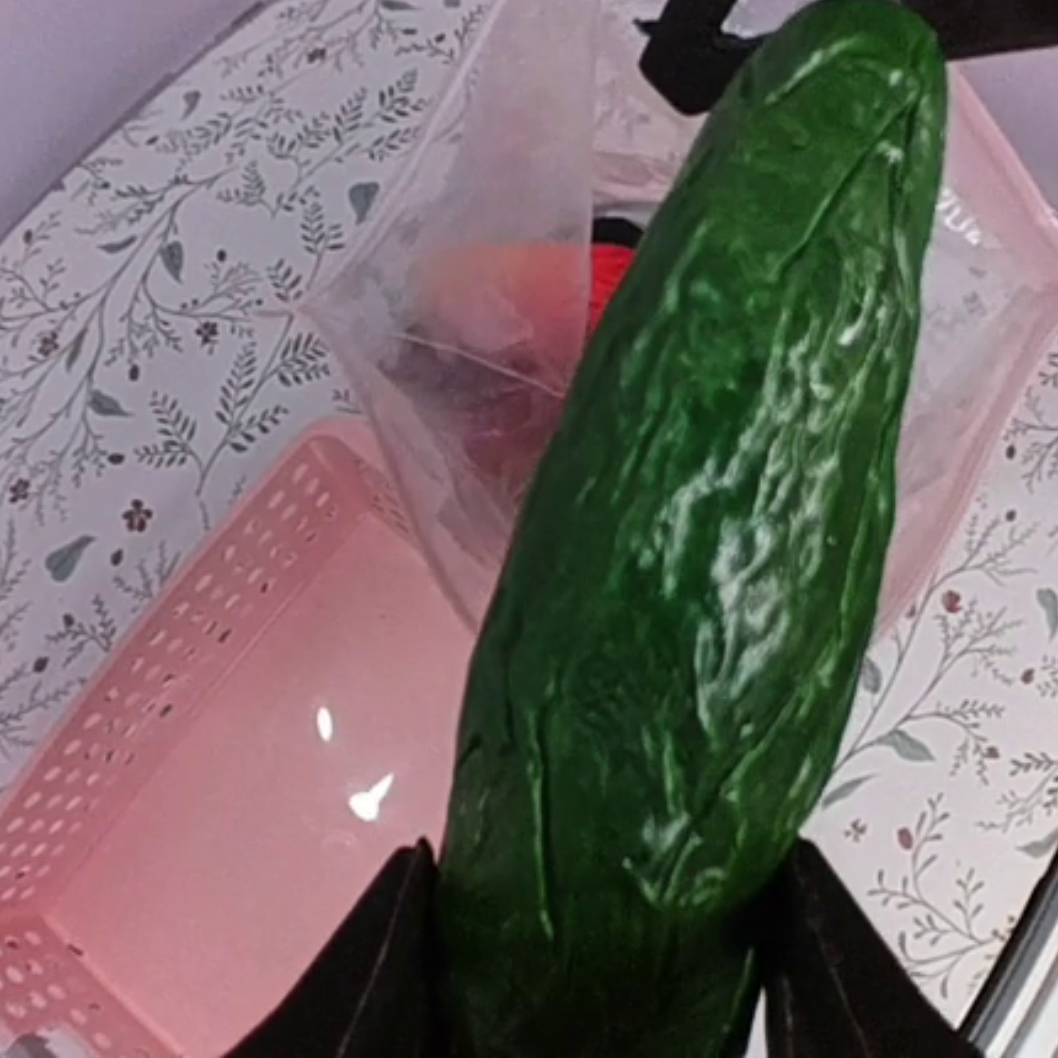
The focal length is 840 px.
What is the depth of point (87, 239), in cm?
44.3
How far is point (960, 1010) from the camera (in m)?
0.310
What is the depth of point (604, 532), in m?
0.077
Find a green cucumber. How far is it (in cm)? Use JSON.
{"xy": [680, 626], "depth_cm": 7.4}
